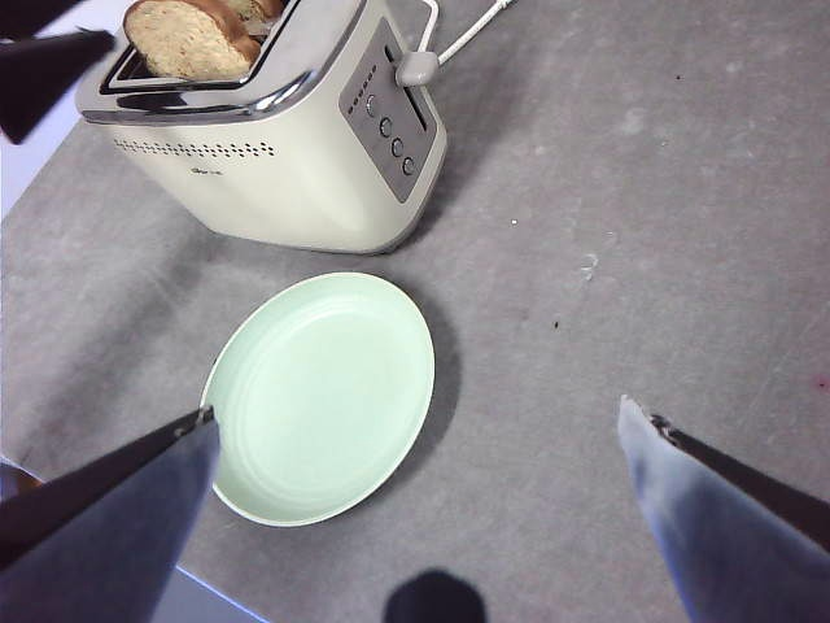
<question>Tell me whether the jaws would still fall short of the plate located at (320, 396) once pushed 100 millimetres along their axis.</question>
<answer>yes</answer>
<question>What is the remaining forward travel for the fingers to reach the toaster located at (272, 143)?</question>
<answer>about 281 millimetres</answer>
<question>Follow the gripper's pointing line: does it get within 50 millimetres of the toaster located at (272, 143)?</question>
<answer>no</answer>
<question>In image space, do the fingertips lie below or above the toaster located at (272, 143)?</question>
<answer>below</answer>
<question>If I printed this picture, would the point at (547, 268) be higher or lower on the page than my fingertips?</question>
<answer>higher</answer>
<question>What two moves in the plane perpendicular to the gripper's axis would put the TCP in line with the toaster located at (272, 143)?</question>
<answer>left: 99 millimetres, then up: 35 millimetres</answer>
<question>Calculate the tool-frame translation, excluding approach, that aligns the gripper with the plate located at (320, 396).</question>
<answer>left: 80 millimetres, then down: 155 millimetres</answer>
